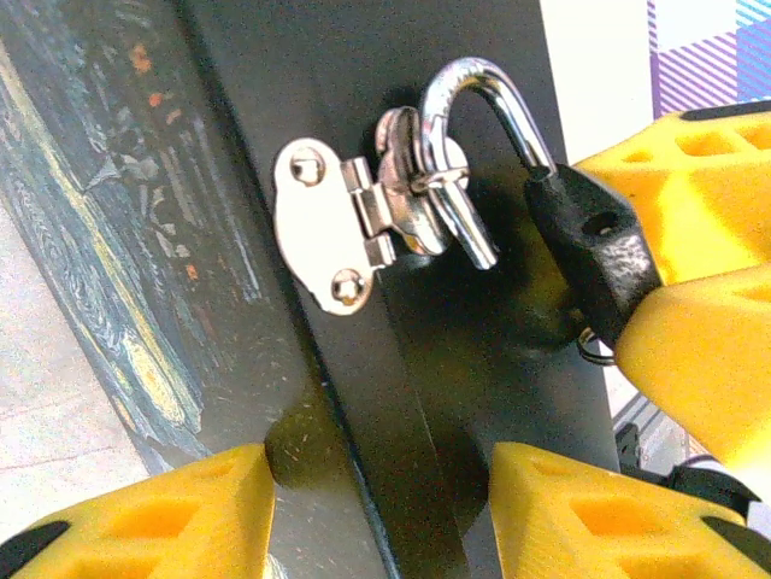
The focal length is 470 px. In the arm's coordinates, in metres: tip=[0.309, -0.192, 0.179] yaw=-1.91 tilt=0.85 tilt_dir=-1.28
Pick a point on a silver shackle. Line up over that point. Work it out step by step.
Silver shackle: at (472, 72)
Going straight down, the gripper lands at: (382, 470)
Error right in the picture ≈ -0.002 m
Error up in the picture ≈ 0.069 m
Picture right, in the arm's axes = (cos(yaw), sin(yaw)) = (cos(-1.91), sin(-1.91)) = (-0.333, -0.943)
Picture up, in the arm's axes = (-sin(yaw), cos(yaw)) = (0.943, -0.333)
Move = error right × picture right + error up × picture up = -0.002 × (-0.333, -0.943) + 0.069 × (0.943, -0.333) = (0.066, -0.021) m
Target = tip + move = (0.309, -0.192) + (0.066, -0.021) = (0.375, -0.213) m
Length of the move = √(0.066² + (-0.021)²) = 0.069 m
Lined up to begin with (within 0.02 m)? 0.069 ≥ 0.02, so no
